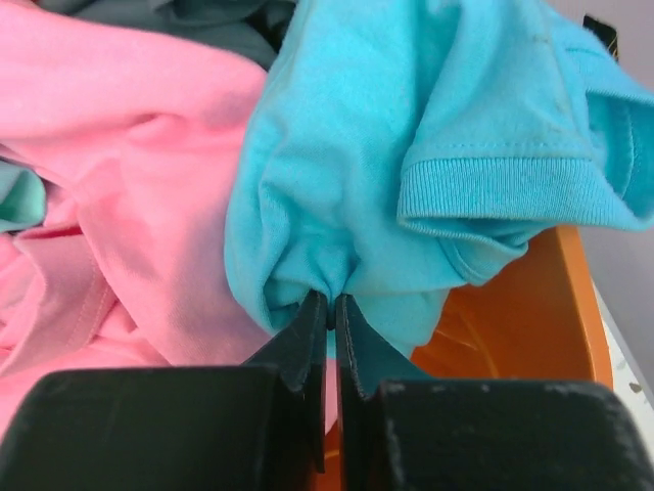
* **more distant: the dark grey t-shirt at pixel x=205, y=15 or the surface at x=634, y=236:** the surface at x=634, y=236
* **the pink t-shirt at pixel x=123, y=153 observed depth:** 156 millimeters
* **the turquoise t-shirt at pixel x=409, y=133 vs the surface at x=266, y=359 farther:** the turquoise t-shirt at pixel x=409, y=133
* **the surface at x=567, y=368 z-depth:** 144 millimeters
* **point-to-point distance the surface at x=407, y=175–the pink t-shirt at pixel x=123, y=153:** 113 millimeters
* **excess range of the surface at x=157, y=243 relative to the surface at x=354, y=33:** 28 millimeters
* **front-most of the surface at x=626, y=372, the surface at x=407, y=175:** the surface at x=407, y=175
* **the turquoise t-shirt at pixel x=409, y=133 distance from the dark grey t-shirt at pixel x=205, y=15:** 105 millimeters
